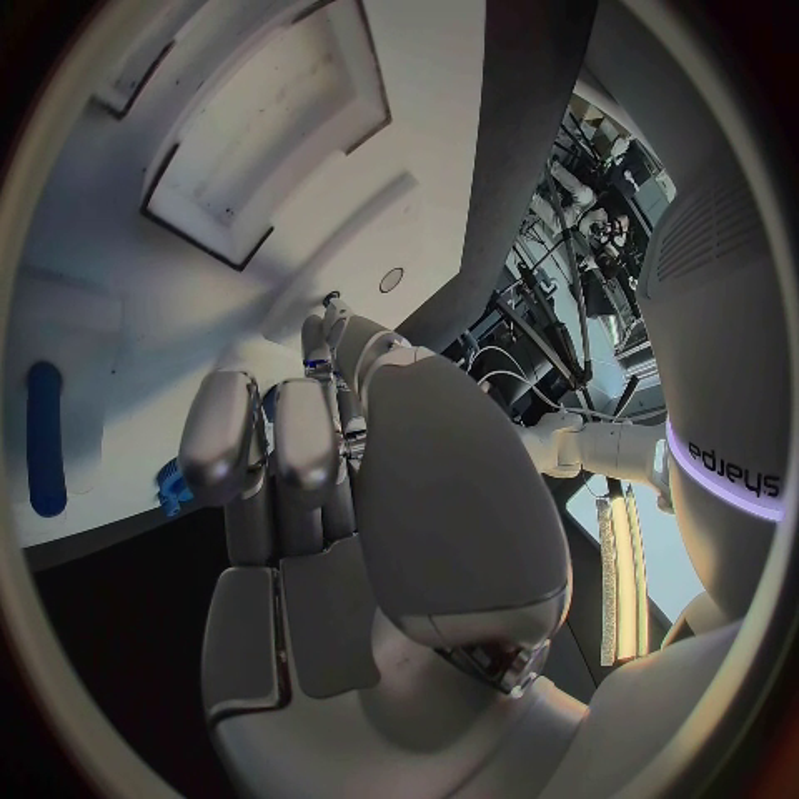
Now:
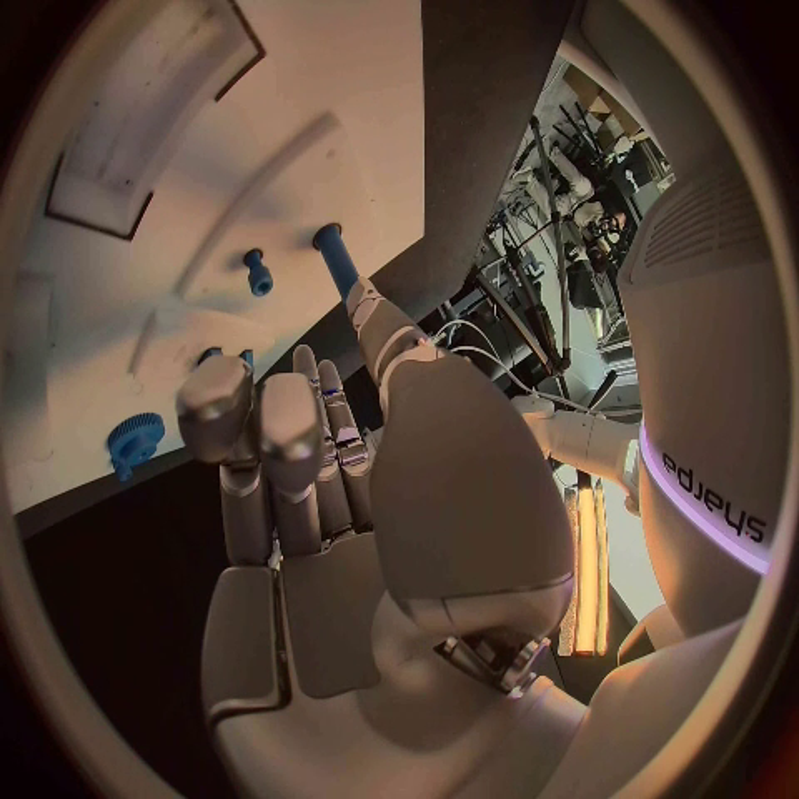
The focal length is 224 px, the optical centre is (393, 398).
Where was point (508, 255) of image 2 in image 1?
[524, 277]
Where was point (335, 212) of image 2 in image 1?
[401, 258]
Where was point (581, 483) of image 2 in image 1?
[612, 491]
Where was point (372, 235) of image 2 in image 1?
[422, 276]
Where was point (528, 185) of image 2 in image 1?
[533, 203]
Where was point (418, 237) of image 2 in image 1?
[455, 273]
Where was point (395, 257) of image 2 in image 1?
[435, 293]
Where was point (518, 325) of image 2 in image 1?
[537, 342]
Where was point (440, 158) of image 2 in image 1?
[479, 204]
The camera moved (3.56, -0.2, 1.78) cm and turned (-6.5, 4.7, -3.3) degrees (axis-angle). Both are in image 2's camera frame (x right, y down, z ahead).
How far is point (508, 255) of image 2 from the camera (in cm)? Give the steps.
Match in image 1: (524, 277)
Lens distortion: too large to triangulate
Estimated depth: about 59.6 cm
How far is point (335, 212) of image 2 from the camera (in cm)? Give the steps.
Match in image 1: (401, 258)
Lens distortion: too large to triangulate
Estimated depth: about 12.3 cm
